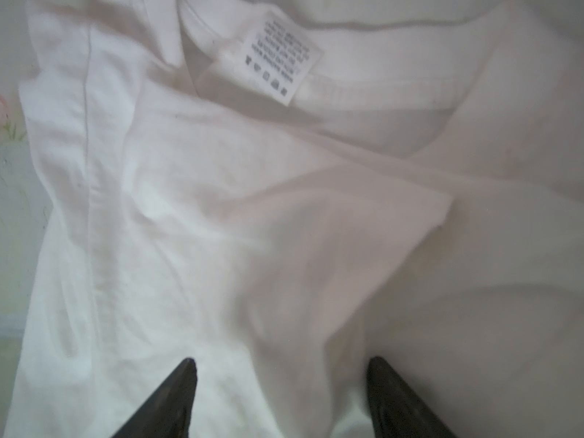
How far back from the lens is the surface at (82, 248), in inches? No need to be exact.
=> 5
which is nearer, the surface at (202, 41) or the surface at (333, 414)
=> surface at (333, 414)
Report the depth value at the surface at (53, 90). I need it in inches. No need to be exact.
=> 5
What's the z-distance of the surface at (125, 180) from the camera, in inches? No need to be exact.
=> 5
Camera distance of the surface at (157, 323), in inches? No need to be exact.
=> 4
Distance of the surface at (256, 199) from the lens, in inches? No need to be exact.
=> 4
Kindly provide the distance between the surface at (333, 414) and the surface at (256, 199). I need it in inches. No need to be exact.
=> 3
